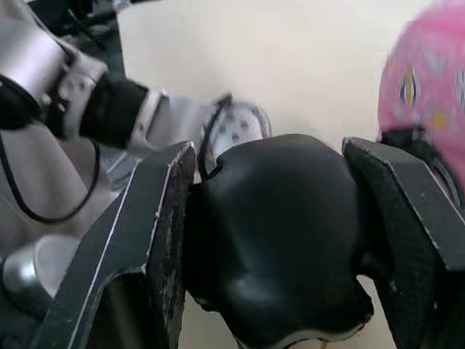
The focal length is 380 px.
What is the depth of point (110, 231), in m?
0.063
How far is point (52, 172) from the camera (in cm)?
84.7
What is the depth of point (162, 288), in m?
0.064
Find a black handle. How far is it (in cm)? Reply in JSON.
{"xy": [276, 248], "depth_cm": 7.0}
